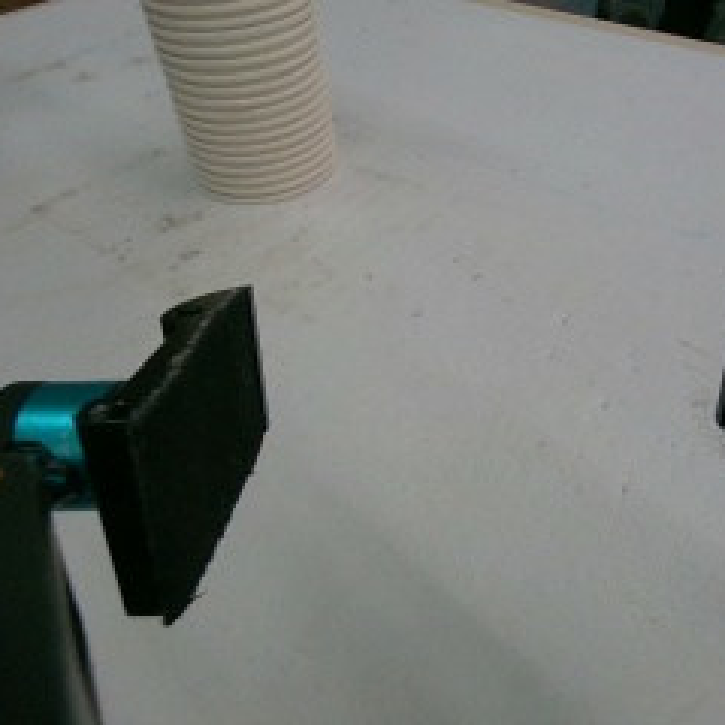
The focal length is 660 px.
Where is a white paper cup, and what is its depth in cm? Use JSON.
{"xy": [240, 49], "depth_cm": 27.0}
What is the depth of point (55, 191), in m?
0.332
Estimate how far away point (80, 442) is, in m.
0.069
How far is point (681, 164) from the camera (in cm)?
32.5
